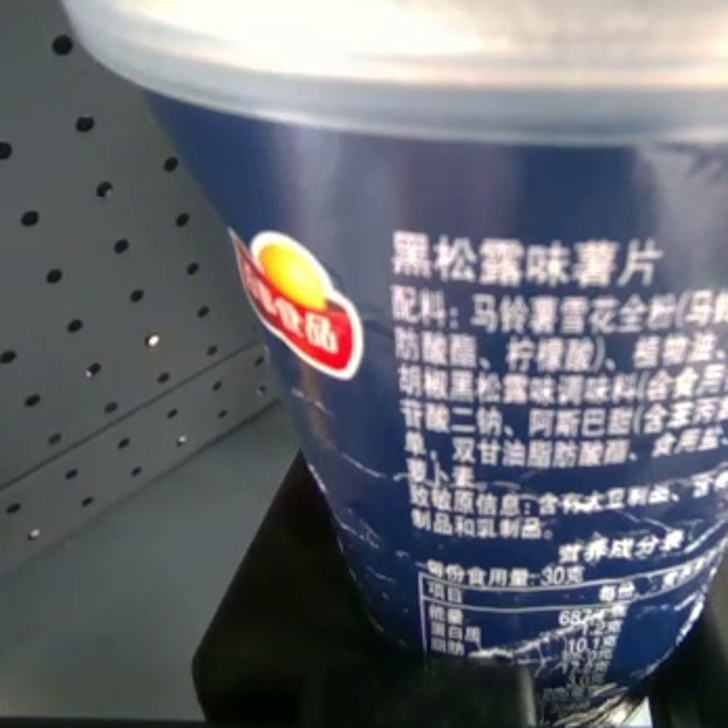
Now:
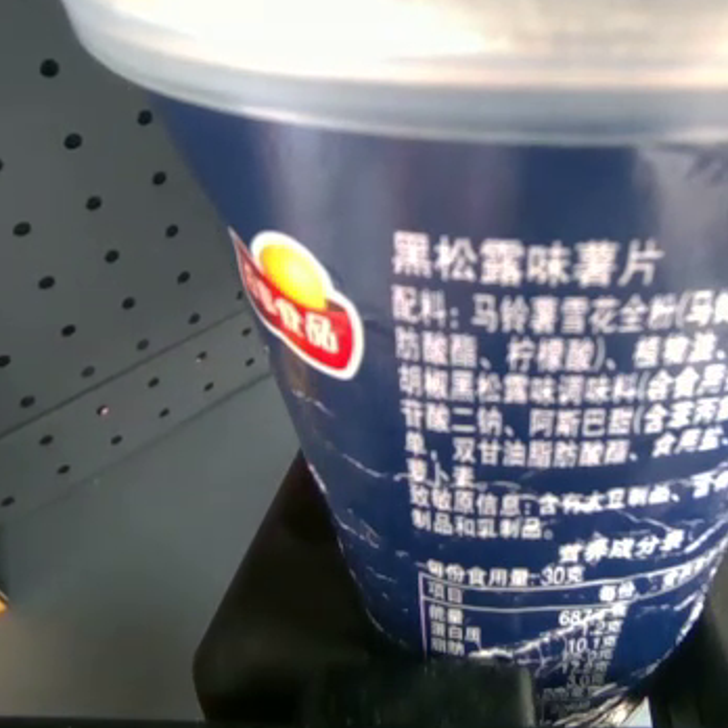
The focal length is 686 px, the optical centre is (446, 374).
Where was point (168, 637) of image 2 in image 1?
[145, 705]
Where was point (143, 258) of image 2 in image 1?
[107, 323]
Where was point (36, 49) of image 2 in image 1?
out of view
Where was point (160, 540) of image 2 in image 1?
[134, 603]
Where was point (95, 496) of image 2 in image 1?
[67, 560]
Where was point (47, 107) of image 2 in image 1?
[0, 187]
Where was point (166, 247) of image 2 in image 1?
[131, 311]
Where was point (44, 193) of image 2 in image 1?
[1, 270]
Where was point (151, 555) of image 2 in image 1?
[126, 619]
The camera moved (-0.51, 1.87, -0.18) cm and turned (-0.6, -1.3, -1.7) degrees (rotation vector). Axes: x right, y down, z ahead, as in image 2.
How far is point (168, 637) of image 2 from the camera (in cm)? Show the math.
Same point in image 1: (145, 705)
Lens distortion: small
With the camera's turn undone = (145, 705) rotated by (0.6, 1.3, 1.7) degrees = (155, 684)
Parallax in y = 684 - 637 = 47 px
Pixels from centre = 684 - 374 = 310 px
Depth = (focal length × move down - pixels from centre × move ahead) / parallax = (686 × 1.87 - 310 × (-0.18)) / 47 = (1282.82 - (-55.8)) / 47 = 1338.62 / 47 = 28.5 cm
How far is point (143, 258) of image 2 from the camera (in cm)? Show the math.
Same point in image 1: (107, 323)
Lens distortion: small
With the camera's turn undone = (107, 323) rotated by (0.6, 1.3, 1.7) degrees = (128, 307)
Parallax in y = 307 - 258 = 49 px
Pixels from centre = 307 - 374 = -67 px
Depth = (focal length × move down - pixels from centre × move ahead) / parallax = (686 × 1.87 - (-67) × (-0.18)) / 49 = (1282.82 - 12.06) / 49 = 1270.76 / 49 = 25.9 cm
